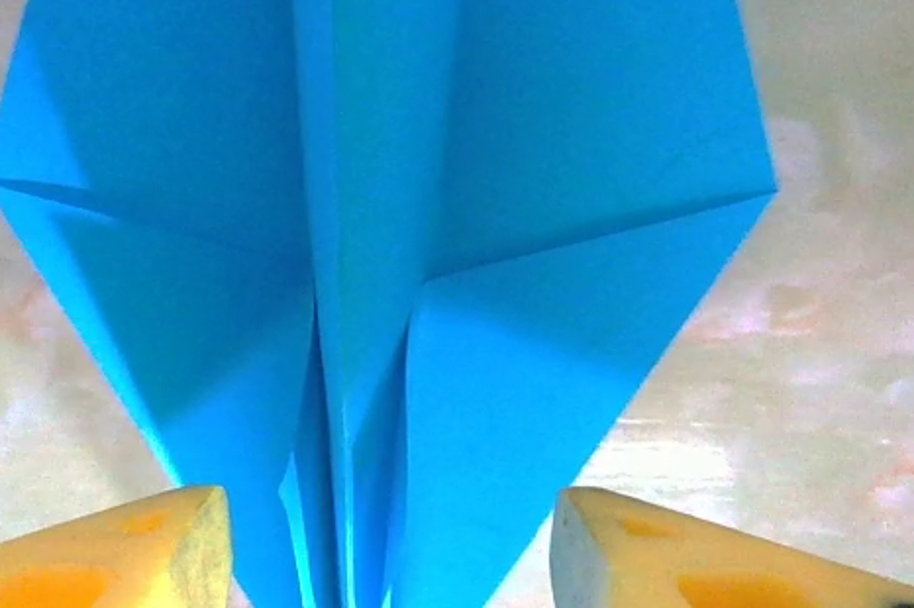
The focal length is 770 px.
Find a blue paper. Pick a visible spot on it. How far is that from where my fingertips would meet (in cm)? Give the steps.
Where the fingertips would meet: pixel (389, 479), depth ≈ 9.5 cm
Blue paper: pixel (377, 155), depth ≈ 10.0 cm
Ahead = object depth - fingertip depth = 10.0 - 9.5 = 0.5 cm
Right of the fingertips ≈ -0.1 cm
Down from the fingertips ≈ -4.0 cm
Distance = sqrt(ahead^2 + right^2 + down^2) = sqrt(0.5^2 + (-0.1)^2 + (-4.0)^2) = 4.0 cm
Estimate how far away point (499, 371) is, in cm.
11.7
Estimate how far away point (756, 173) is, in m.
0.110
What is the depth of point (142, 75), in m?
0.097
